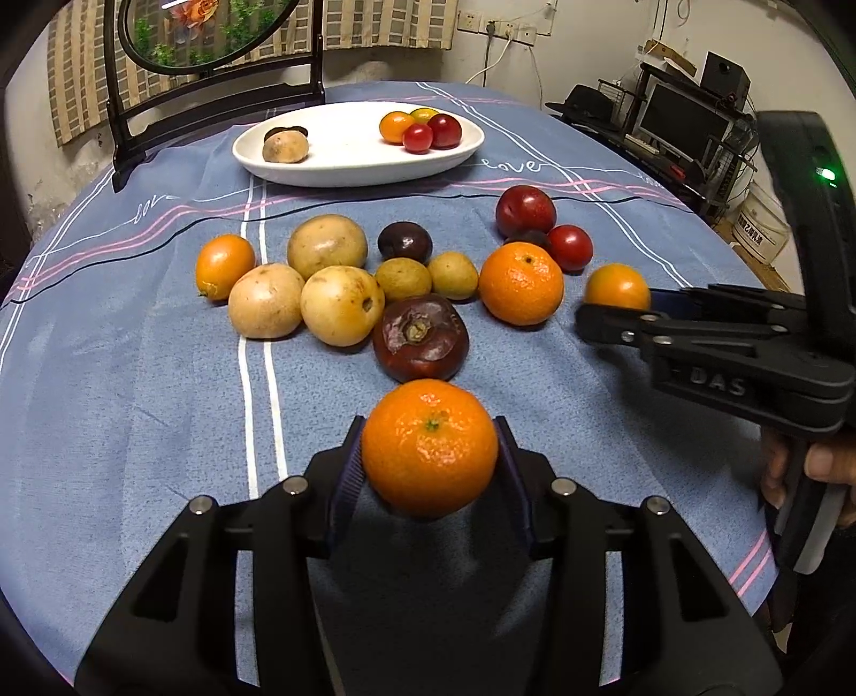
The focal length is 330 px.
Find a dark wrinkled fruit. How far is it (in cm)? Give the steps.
Pixel: (420, 339)
Endpoints: (374, 349), (467, 331)
Size in pixels = sqrt((467 - 374)^2 + (349 - 331)^2) = 95 px
Physical size ≈ 4.0 cm
Depth = focal length * physical size / size in pixels = 330 * 4.0 / 95 = 13.9 cm
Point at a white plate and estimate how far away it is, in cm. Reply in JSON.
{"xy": [349, 153], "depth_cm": 28.7}
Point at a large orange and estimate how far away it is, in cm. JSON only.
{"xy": [429, 438], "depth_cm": 9.1}
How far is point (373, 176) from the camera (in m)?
0.216
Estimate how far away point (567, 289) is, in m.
0.192
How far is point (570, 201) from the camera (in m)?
0.268
